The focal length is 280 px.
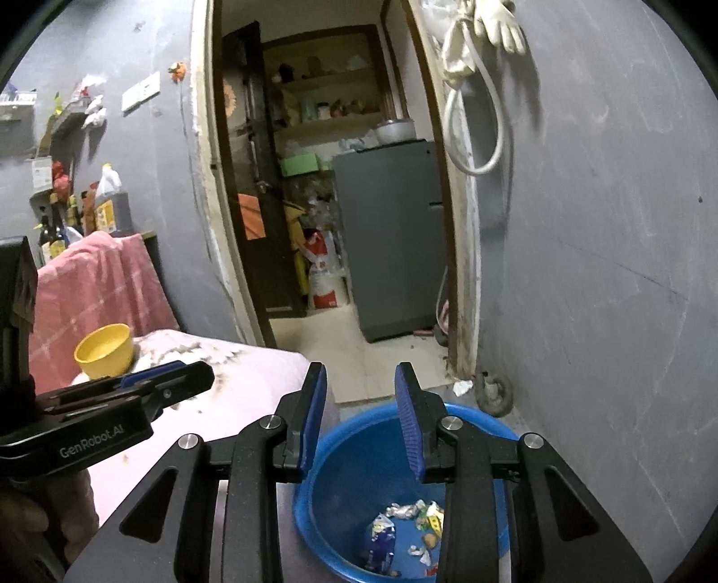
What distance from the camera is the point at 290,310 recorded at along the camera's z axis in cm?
166.1

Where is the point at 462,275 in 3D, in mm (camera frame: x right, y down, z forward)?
(326, -72, 798)

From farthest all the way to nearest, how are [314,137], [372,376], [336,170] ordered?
1. [314,137]
2. [372,376]
3. [336,170]

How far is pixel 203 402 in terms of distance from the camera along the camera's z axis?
294 millimetres

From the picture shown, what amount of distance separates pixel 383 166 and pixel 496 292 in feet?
2.051

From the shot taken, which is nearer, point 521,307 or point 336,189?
point 521,307

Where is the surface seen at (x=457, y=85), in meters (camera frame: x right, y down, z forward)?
(0.239, -0.501, 0.473)

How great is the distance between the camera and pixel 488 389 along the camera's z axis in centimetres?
80.1

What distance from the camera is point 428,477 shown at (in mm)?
64

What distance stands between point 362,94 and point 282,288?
4.809 feet

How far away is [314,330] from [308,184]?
3.136 ft

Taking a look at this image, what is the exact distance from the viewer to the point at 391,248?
1.104 m

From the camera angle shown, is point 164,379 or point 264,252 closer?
point 164,379

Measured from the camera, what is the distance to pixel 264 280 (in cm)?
158.5

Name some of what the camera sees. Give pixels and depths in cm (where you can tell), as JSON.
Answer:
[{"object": "blue plastic basin", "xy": [346, 471], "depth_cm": 33.1}, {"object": "yellow bowl", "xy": [106, 350]}, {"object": "grey fridge", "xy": [391, 238], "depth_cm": 108.8}]

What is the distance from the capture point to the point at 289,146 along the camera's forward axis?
1707mm

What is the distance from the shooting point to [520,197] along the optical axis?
23.11 inches

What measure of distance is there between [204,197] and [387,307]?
0.853m
